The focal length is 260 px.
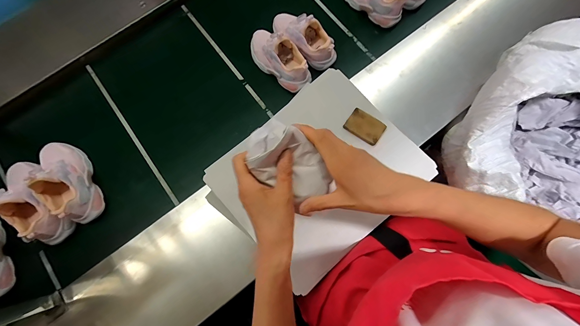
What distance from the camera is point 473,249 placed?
1.279 feet

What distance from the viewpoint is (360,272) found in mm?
386

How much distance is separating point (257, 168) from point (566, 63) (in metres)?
0.644

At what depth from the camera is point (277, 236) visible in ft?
0.956

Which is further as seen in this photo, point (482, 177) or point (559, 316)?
point (482, 177)

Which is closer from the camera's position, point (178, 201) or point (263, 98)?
point (178, 201)

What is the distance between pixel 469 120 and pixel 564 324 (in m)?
0.499

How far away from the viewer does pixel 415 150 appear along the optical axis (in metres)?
0.513

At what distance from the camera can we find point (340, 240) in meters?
0.488

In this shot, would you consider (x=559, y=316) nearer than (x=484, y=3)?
Yes

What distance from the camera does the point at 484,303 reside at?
0.214m

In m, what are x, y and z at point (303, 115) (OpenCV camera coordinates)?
(0.030, -0.109, 0.589)

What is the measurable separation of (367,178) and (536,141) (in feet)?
2.148

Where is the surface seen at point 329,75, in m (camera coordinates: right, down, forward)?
(0.087, -0.191, 0.564)

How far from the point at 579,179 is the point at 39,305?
1.246 m

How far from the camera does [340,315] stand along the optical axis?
14.70 inches

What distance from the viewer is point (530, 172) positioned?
65.5cm

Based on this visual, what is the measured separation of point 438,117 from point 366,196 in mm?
453

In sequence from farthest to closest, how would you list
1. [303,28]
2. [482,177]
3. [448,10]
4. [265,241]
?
[448,10] → [303,28] → [482,177] → [265,241]

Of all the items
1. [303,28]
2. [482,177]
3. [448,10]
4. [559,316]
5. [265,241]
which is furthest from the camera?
[448,10]

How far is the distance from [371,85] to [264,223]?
48.3cm

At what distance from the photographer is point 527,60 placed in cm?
52.1

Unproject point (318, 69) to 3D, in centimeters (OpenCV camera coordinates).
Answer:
(7.4, -24.5, 67.8)
